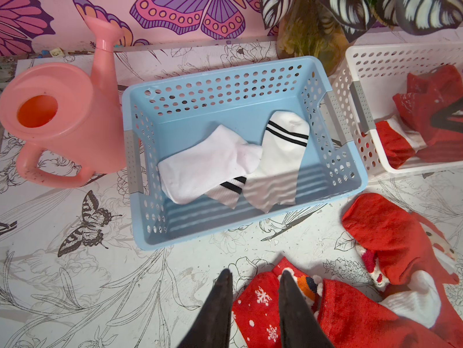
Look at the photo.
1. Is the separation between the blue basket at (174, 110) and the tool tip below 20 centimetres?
no
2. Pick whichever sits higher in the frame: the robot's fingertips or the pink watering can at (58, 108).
the pink watering can at (58, 108)
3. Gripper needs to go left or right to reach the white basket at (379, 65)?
right
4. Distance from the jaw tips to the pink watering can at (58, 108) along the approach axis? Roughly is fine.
16 centimetres
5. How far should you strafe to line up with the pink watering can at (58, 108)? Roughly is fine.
22 centimetres left
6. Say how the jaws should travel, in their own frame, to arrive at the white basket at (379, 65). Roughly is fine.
23 centimetres right; 9 centimetres up; 35 centimetres forward
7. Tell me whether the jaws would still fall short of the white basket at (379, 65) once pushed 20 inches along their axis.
no
